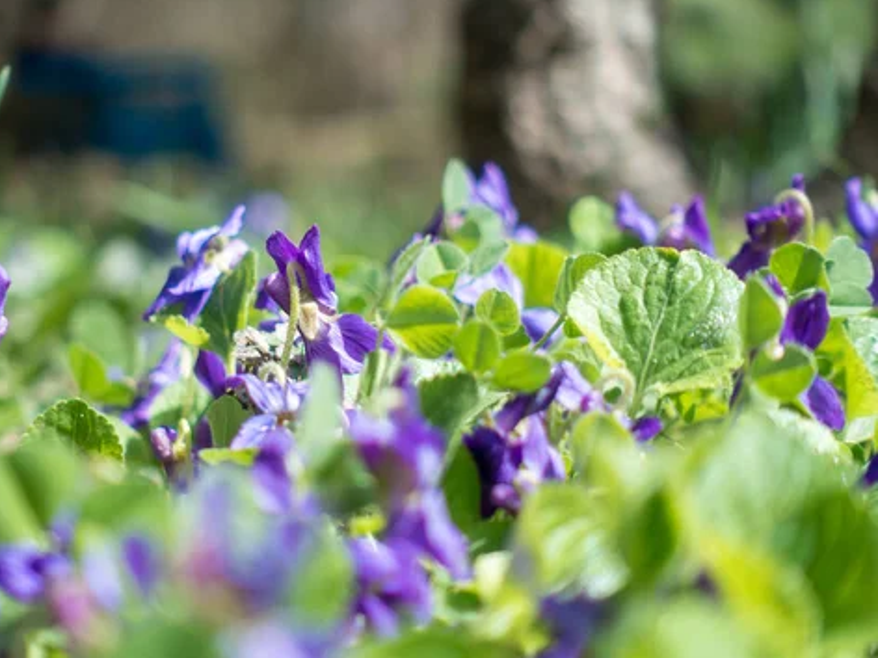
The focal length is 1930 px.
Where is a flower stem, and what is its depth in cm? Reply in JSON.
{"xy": [291, 313], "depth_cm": 22.1}
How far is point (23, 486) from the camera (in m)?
0.169
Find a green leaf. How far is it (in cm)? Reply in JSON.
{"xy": [663, 318], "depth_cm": 22.1}
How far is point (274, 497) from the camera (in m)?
0.174
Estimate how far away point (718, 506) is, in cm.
16.9
